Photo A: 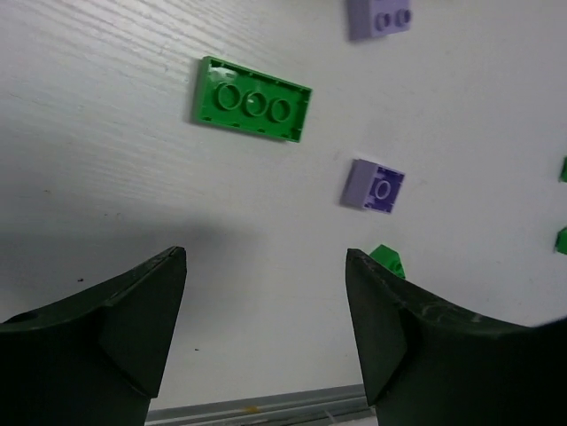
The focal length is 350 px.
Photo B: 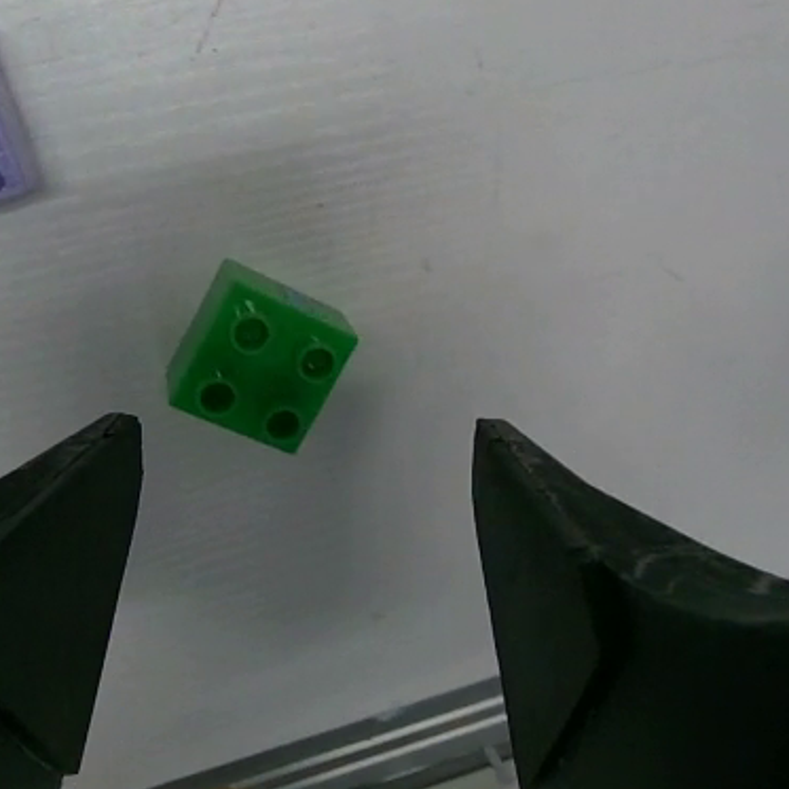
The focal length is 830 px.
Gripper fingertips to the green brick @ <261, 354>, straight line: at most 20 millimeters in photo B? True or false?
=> false
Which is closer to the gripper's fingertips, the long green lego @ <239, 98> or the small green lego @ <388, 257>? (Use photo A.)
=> the long green lego
